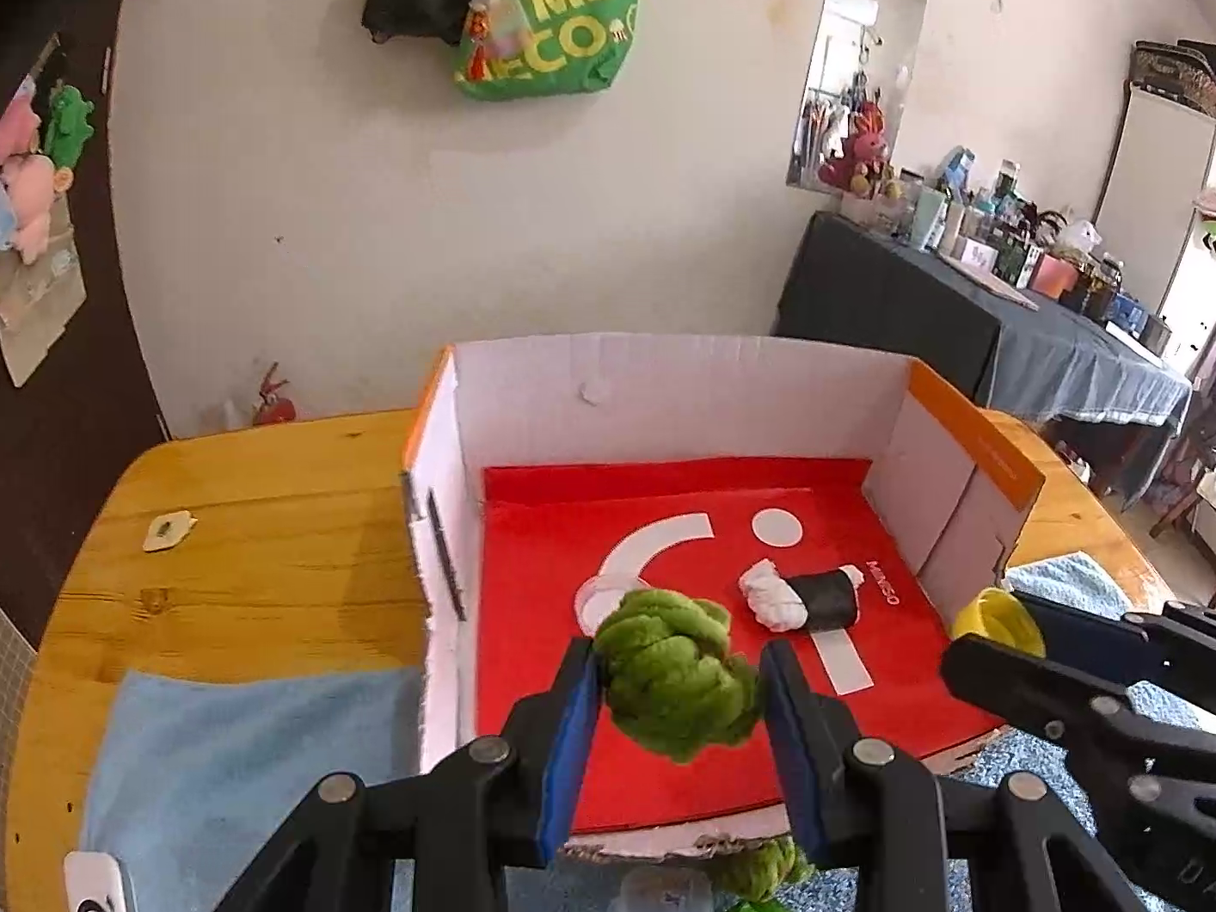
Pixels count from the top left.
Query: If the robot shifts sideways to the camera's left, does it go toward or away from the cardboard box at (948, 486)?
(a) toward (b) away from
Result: b
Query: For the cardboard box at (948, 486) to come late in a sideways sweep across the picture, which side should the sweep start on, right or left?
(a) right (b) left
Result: b
